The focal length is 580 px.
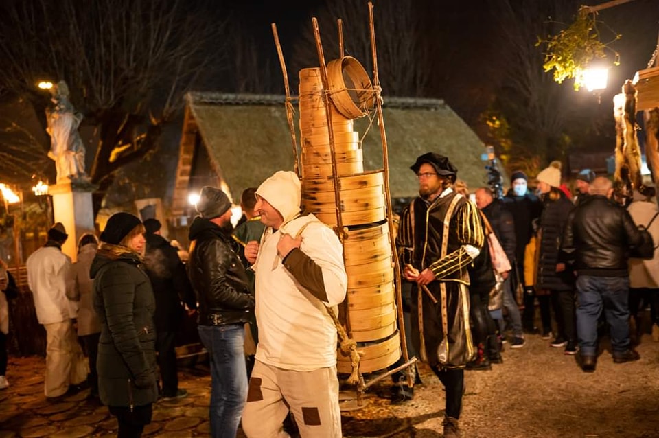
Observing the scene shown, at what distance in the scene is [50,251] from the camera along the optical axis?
7043 mm

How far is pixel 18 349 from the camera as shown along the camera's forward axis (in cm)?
964

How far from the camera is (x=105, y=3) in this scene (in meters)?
19.1

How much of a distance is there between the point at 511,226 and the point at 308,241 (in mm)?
5446

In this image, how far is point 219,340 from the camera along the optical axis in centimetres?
458

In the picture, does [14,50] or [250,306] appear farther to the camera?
[14,50]

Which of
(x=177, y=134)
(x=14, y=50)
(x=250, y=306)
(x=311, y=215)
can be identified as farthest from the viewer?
(x=177, y=134)

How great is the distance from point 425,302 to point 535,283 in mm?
3963

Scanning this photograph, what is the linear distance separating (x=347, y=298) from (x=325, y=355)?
48cm

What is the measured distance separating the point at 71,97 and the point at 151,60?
2.97 m

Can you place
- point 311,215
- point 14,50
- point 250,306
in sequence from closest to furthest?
1. point 311,215
2. point 250,306
3. point 14,50

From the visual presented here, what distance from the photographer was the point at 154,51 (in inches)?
803

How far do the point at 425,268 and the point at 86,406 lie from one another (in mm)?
4408

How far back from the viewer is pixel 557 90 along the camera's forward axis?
2709 centimetres

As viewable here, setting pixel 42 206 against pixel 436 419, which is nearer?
pixel 436 419

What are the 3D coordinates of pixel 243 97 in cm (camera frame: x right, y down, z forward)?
(-229, -322, 1540)

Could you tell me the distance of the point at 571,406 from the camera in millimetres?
5496

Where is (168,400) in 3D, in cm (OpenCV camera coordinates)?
(-184, 208, 664)

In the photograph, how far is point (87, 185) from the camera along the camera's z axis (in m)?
12.1

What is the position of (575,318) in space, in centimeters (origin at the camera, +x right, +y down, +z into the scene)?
(304, 123, 717)

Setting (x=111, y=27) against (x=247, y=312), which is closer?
(x=247, y=312)

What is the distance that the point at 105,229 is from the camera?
4.12 m

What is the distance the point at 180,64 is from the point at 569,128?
59.9 ft
